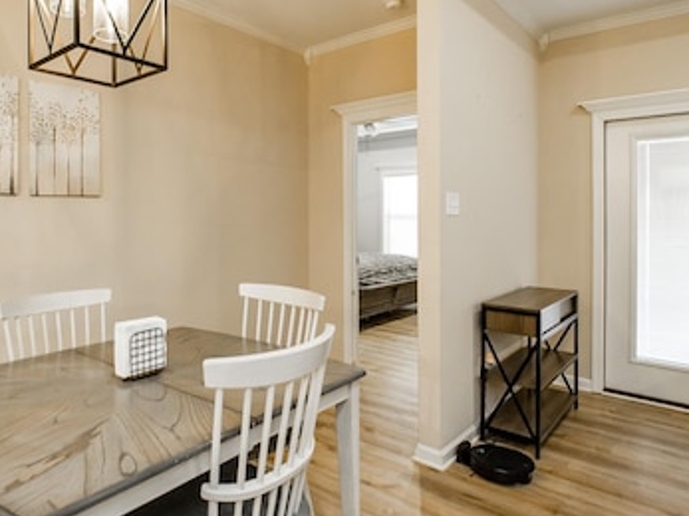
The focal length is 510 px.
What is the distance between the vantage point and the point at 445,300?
9.07 ft

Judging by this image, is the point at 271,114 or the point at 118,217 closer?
the point at 118,217

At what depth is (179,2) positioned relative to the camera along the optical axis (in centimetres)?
302

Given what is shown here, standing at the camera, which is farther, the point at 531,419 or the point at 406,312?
the point at 406,312

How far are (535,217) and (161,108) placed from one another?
9.31 ft

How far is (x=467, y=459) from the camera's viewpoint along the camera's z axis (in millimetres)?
2825

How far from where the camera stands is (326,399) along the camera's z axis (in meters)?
1.63

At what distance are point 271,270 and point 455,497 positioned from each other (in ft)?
6.58

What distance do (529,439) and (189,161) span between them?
8.33ft

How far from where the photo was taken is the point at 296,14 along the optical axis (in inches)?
138

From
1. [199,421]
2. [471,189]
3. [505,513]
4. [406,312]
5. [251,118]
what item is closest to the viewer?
[199,421]

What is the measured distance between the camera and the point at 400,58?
12.5ft

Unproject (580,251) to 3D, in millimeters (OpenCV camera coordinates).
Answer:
(1622, -68, 4104)

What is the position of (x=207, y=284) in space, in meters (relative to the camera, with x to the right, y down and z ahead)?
(-0.95, 0.18, 3.36)

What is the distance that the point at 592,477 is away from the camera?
2.84m

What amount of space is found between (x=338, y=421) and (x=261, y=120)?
8.60ft

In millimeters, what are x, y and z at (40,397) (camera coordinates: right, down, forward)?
(-874, 406, 1329)

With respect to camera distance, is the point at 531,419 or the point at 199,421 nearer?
the point at 199,421

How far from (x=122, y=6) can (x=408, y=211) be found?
7.81 m

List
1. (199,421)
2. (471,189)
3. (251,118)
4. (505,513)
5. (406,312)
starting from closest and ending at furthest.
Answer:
(199,421) < (505,513) < (471,189) < (251,118) < (406,312)

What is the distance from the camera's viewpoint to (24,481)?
3.03 ft

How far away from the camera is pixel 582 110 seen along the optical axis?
4.02 meters

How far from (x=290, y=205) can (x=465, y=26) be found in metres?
1.83
